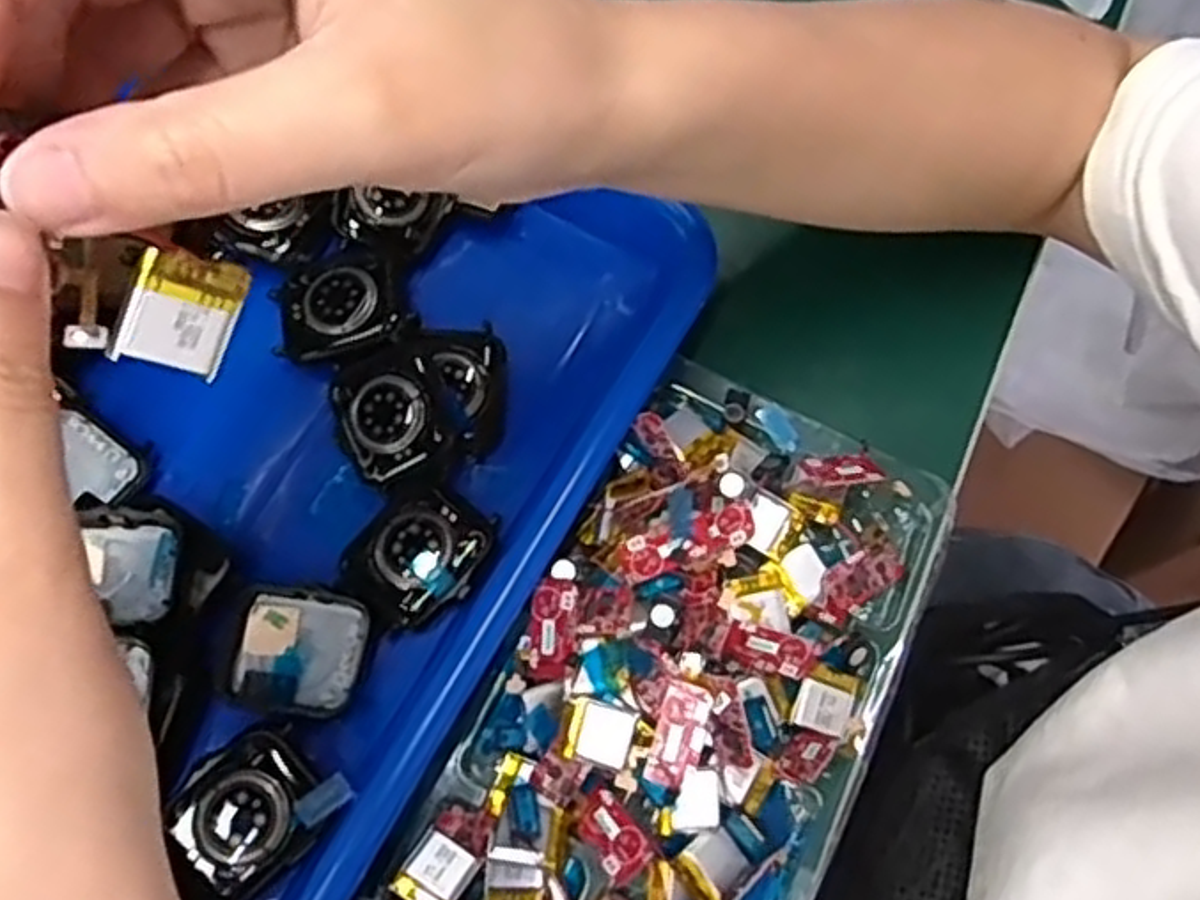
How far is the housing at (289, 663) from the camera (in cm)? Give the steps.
Opposite edges: (232, 653), (367, 652)
True size ≈ 4.1 cm
Apparent size = √((367 - 232)² + (653 - 652)²) = 135 px
Focal length ≈ 1020 px
Distance from the camera = focal length × true size / apparent size = 1020 × 4.1 / 135 = 31.0 cm
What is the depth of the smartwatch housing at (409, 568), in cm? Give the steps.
Opposite edges: (472, 506), (372, 616)
True size ≈ 4.6 cm
Apparent size = √((472 - 372)² + (616 - 506)²) = 149 px
Distance from the camera = focal length × true size / apparent size = 1020 × 4.6 / 149 = 31.5 cm
